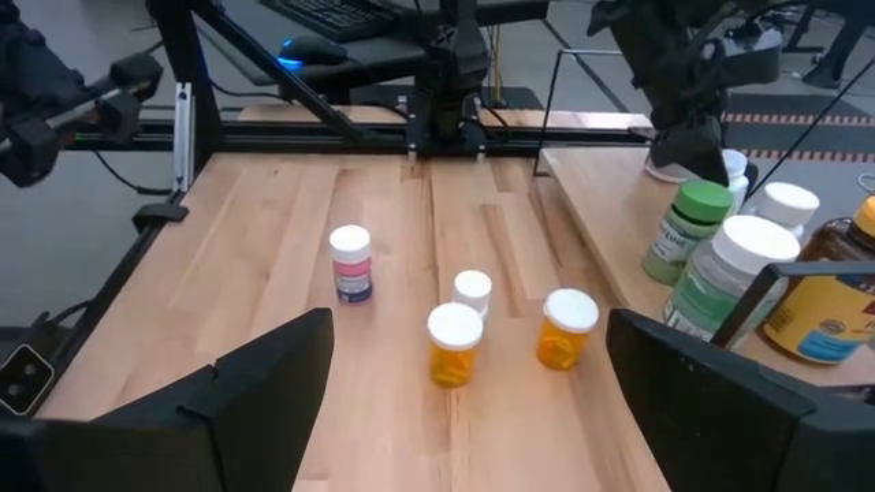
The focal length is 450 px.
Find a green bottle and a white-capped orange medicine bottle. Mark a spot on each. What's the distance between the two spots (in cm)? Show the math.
Green bottle: at (697, 212), depth ≈ 39.0 cm
White-capped orange medicine bottle: at (569, 321), depth ≈ 37.1 cm
Difference across the image ≈ 15.1 cm
Depth difference = 39.0 - 37.1 = 1.9 cm
Distance = √(difference across the image² + depth difference²) = √(15.1² + 1.9²) = 15.2 cm
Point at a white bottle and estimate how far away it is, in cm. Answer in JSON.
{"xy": [785, 205], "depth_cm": 39.1}
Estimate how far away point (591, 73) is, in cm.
327.6
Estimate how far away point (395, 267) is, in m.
0.507
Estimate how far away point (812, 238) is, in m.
0.348
